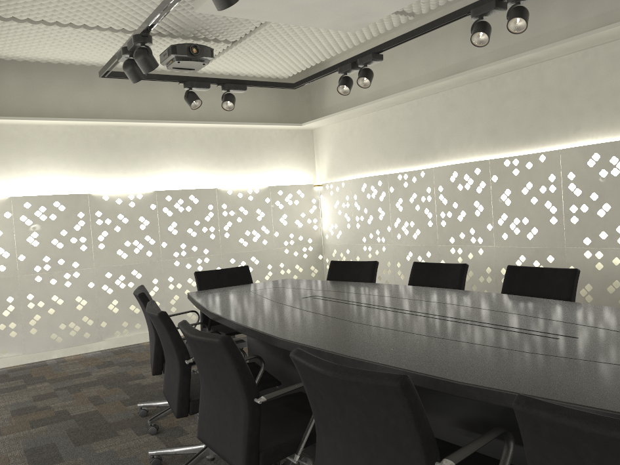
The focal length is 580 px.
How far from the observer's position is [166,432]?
10.2 ft

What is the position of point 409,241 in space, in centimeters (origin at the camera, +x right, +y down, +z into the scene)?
(88, 8, 512)

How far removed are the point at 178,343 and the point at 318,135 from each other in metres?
4.33

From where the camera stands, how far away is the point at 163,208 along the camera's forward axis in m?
5.44

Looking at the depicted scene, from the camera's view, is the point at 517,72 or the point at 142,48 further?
the point at 517,72

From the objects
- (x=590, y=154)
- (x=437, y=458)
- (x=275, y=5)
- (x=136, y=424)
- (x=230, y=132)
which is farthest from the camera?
(x=230, y=132)

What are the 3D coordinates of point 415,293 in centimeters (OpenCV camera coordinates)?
(55, 32, 300)

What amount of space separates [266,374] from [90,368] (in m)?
2.52

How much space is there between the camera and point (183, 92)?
570 centimetres

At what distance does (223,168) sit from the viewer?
233 inches

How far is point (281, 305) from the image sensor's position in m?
2.91

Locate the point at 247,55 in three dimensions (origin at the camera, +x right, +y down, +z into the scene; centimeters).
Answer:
(-54, -153, 504)

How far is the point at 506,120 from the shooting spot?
424cm

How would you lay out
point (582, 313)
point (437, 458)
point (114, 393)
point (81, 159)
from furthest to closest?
1. point (81, 159)
2. point (114, 393)
3. point (582, 313)
4. point (437, 458)

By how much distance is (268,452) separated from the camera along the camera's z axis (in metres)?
1.85

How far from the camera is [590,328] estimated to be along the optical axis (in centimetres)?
194

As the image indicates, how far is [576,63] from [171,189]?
3662 mm

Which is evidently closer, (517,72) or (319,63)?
(517,72)

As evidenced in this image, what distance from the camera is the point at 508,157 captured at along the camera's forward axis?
13.7 ft

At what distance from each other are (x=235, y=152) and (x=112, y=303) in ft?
6.26

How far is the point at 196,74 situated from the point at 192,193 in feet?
3.97

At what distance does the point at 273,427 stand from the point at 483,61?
3.40 m

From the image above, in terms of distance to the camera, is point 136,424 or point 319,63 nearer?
point 136,424
